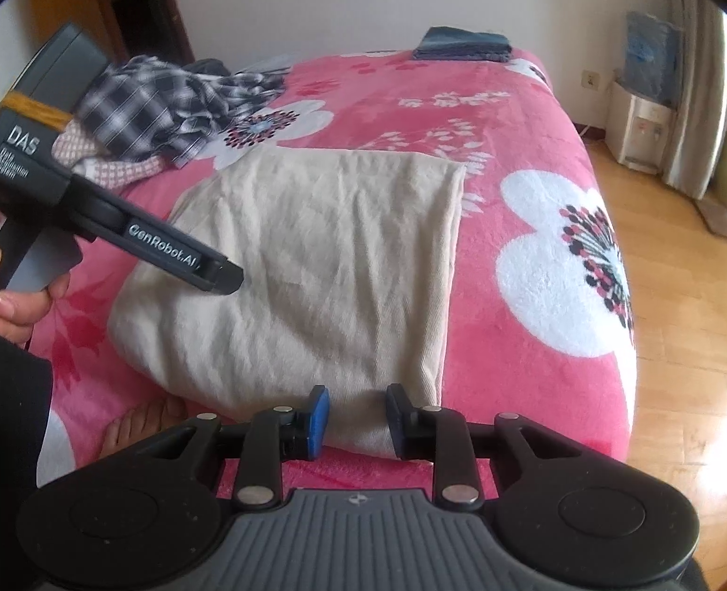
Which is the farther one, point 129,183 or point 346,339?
point 129,183

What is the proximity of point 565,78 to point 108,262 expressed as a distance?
1.784 meters

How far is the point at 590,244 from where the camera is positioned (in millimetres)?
229

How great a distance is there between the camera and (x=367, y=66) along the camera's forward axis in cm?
67.8

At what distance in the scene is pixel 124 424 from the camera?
8.44 inches

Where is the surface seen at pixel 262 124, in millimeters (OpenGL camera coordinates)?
(-162, 277, -496)

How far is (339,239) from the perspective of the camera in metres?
0.210

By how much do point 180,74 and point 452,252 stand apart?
510 mm

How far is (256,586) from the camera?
0.034 m

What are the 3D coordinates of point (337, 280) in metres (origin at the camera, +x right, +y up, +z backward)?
(-0.014, 0.008, -0.192)

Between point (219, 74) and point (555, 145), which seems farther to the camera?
point (219, 74)

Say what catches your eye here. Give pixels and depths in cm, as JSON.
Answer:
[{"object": "folded dark blue garment", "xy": [460, 41], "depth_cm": 63.3}]

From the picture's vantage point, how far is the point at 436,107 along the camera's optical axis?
16.53 inches

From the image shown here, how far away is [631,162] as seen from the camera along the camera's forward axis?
3.657 feet

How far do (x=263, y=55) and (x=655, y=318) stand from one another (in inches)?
82.99

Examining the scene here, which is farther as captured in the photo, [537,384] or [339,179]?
[339,179]

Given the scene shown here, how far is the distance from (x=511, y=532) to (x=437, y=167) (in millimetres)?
246

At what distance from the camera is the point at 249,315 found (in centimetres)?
19.5
